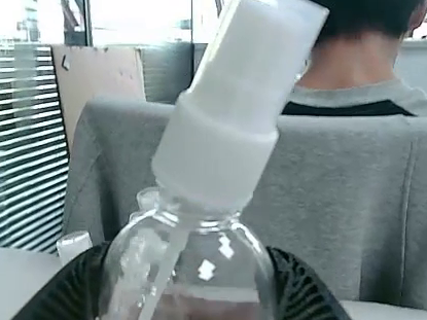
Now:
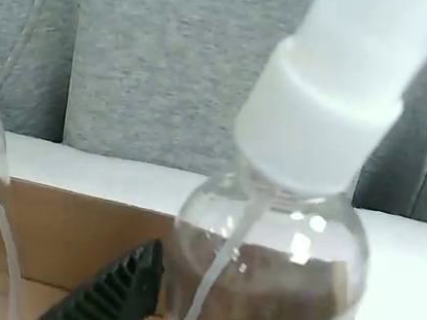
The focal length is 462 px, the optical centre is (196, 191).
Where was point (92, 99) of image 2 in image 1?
hidden
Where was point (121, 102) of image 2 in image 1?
hidden
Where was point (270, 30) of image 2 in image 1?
[298, 216]
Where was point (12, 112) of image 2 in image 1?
hidden
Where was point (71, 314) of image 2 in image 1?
on the gripper
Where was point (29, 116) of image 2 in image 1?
hidden
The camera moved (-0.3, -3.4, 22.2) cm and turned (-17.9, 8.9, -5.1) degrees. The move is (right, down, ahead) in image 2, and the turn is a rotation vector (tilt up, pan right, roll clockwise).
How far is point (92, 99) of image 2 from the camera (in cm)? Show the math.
Same point in image 1: hidden, so can't triangulate
Estimated depth ≈ 27.3 cm
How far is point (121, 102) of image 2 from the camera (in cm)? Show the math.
Same point in image 1: hidden, so can't triangulate
Estimated depth ≈ 26.8 cm
